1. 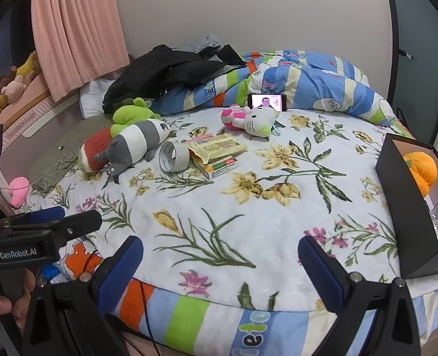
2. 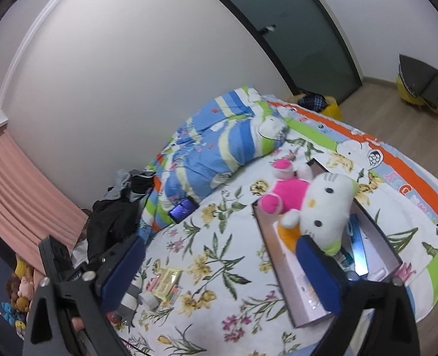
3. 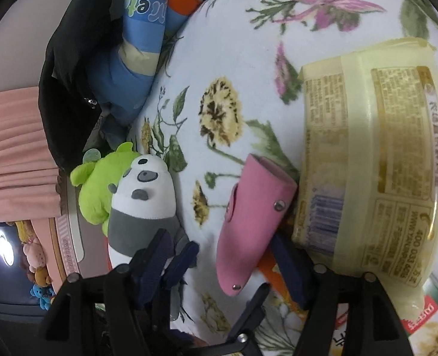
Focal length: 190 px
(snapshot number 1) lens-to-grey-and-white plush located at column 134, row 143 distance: 51 cm
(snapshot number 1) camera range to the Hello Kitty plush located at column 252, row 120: 52 cm
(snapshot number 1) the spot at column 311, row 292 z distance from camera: 21 cm
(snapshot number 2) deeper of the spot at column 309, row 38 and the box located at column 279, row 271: The spot at column 309, row 38
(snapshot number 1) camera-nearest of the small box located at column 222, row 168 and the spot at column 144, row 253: The spot at column 144, row 253
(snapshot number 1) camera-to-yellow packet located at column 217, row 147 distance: 47 cm
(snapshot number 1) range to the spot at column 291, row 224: 31 cm
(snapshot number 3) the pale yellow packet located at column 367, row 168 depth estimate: 6 cm
